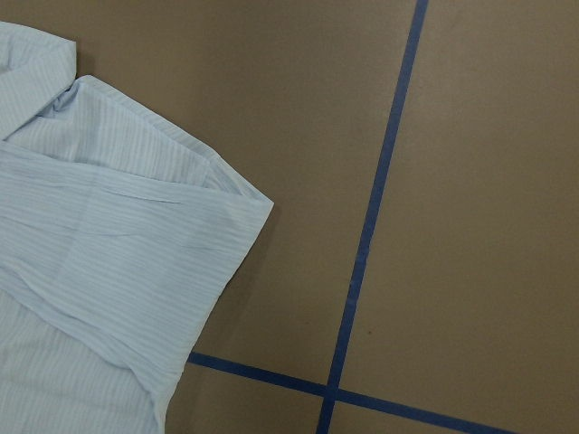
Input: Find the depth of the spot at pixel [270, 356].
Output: 35.8 centimeters
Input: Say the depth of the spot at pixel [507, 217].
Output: 36.3 centimeters
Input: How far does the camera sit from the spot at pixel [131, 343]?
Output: 35.7 centimeters
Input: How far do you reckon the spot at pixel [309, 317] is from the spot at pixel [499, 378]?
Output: 16.7 centimeters
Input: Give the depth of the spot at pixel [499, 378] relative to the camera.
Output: 35.1 centimeters
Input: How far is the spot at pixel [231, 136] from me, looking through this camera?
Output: 37.8 centimeters
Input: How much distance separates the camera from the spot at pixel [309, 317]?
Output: 36.1 centimeters
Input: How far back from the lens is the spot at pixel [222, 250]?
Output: 35.9 centimeters
